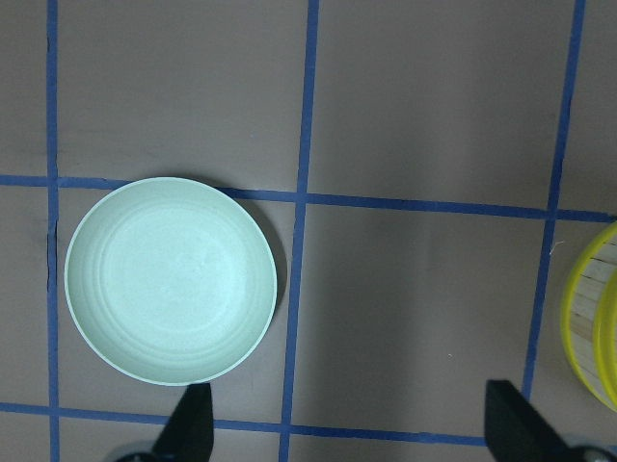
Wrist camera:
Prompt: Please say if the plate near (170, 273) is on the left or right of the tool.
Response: left

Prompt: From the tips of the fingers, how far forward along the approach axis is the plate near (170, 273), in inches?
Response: roughly 11.1 in

